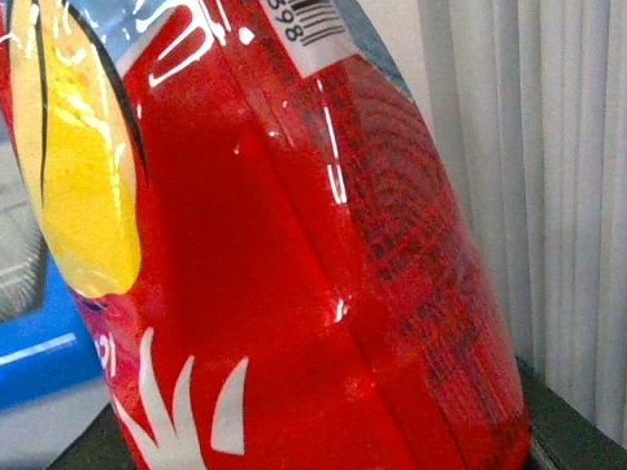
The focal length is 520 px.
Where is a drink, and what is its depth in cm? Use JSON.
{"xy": [278, 255], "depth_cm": 6.0}
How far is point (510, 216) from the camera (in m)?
0.646
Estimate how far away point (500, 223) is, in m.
0.679
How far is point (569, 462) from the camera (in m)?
0.063
